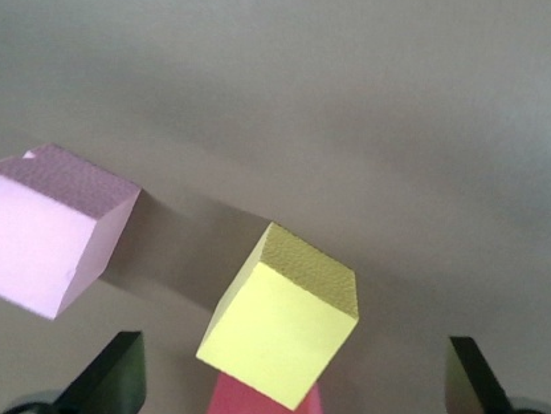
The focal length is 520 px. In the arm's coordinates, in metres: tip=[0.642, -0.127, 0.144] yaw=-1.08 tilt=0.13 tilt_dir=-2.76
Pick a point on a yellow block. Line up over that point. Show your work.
Yellow block: at (285, 316)
Going straight down, the gripper lands at: (314, 220)
Error right in the image: about -0.012 m
Error up in the image: about -0.032 m
Image right, in the arm's axes = (cos(yaw), sin(yaw)) = (cos(-1.08), sin(-1.08)) = (0.471, -0.882)
Image up, in the arm's axes = (-sin(yaw), cos(yaw)) = (0.882, 0.471)
Move = error right * image right + error up * image up = -0.012 * (0.471, -0.882) + (-0.032) * (0.882, 0.471) = (-0.034, -0.004) m
Target = tip + move = (0.642, -0.127) + (-0.034, -0.004) = (0.608, -0.131) m
Length of the move = sqrt((-0.034)^2 + (-0.004)^2) = 0.034 m
Lined up before the move (within 0.02 m)? 0.034 >= 0.02, so no
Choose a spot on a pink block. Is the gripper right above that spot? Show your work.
Pink block: at (47, 212)
Going straight down, the gripper lands at: (314, 220)
Error right in the image: about -0.128 m
Error up in the image: about 0.023 m
Image right, in the arm's axes = (cos(yaw), sin(yaw)) = (cos(-1.08), sin(-1.08)) = (0.471, -0.882)
Image up, in the arm's axes = (-sin(yaw), cos(yaw)) = (0.882, 0.471)
Move = error right * image right + error up * image up = -0.128 * (0.471, -0.882) + 0.023 * (0.882, 0.471) = (-0.040, 0.124) m
Target = tip + move = (0.642, -0.127) + (-0.040, 0.124) = (0.602, -0.003) m
Length of the move = sqrt((-0.040)^2 + 0.124^2) = 0.130 m
Lined up (within 0.02 m)? 0.130 >= 0.02, so no
